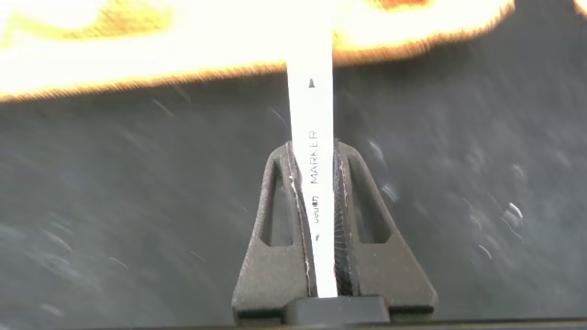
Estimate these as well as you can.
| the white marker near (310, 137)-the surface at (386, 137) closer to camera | the white marker near (310, 137) |
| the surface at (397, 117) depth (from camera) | 8.6 inches |
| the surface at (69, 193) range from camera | 8.6 inches |
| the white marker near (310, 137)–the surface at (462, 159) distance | 6.8 inches |
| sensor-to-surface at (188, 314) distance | 9.5 inches |
